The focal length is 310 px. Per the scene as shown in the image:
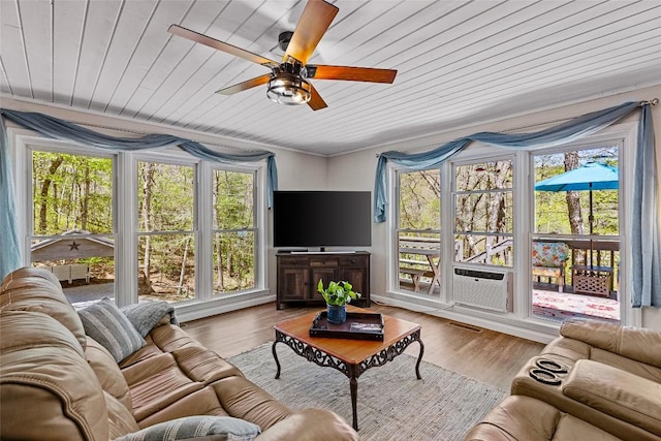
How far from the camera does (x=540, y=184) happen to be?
11.1 feet

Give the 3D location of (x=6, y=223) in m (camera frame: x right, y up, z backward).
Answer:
(-2.80, -0.03, -2.67)

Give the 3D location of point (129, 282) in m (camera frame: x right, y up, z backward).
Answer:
(-2.32, -0.72, -3.58)

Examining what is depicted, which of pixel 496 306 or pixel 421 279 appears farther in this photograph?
pixel 421 279

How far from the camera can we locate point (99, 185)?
3.46m

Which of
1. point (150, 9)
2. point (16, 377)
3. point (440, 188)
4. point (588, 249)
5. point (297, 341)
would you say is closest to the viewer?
point (16, 377)

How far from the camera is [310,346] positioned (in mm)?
2180

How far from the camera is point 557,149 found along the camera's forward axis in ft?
10.7

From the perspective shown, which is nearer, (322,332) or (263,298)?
(322,332)

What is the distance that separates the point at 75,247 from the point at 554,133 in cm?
508

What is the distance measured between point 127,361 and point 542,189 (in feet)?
13.3

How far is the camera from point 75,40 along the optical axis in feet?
6.32

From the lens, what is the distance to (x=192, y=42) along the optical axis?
195 cm

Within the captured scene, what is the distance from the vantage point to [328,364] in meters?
2.08

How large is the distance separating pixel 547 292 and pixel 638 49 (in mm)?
2643

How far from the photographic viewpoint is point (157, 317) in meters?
2.38

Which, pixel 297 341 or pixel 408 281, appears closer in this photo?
pixel 297 341

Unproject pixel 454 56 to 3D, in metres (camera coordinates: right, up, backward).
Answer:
(0.85, 1.13, -2.12)

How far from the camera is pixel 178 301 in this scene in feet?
13.2

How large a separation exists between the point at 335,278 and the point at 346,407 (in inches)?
91.5

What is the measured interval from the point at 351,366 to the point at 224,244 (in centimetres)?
307

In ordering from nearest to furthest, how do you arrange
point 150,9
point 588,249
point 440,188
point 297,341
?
point 150,9, point 297,341, point 588,249, point 440,188

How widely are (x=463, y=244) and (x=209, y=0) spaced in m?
3.68
